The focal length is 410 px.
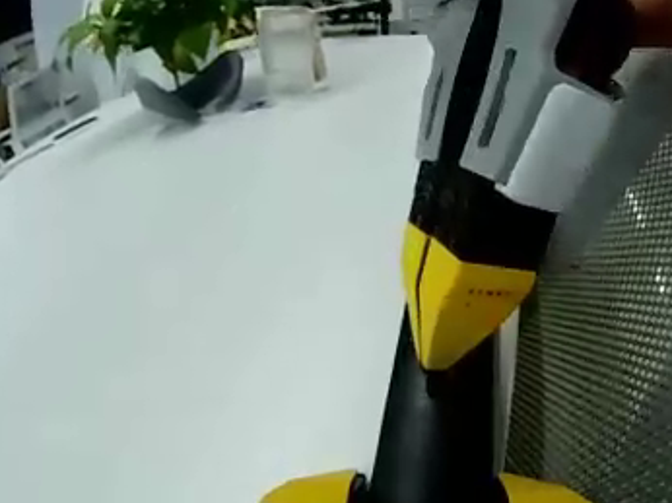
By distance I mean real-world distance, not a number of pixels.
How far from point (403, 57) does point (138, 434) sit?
2.938ft

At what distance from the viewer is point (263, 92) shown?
650mm

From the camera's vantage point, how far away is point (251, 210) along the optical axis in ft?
0.978

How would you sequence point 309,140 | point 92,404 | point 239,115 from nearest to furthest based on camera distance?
1. point 92,404
2. point 309,140
3. point 239,115

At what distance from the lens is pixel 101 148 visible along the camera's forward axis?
56.4 cm

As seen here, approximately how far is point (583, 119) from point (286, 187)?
26.7cm

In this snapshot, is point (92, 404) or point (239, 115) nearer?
point (92, 404)

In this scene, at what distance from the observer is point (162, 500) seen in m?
0.126

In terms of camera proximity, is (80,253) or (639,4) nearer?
(639,4)

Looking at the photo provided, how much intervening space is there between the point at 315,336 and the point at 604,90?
152mm

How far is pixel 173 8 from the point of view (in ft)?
1.687

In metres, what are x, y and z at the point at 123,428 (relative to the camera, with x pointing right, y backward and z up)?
(-0.100, -0.155, -0.075)

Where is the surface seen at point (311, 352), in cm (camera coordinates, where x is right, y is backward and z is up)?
(-1.2, -17.8, -4.4)

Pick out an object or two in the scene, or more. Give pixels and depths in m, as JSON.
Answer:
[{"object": "black remote control", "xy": [432, 441], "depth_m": 0.114}, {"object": "small white stand", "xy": [292, 47], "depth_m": 0.550}, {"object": "white table", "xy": [119, 315], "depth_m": 0.220}, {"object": "potted plant", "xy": [179, 14], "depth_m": 0.523}]

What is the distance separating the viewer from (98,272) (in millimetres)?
262

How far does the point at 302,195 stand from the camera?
0.307 meters

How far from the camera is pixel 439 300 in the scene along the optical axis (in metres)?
0.111

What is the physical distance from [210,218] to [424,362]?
0.720 ft
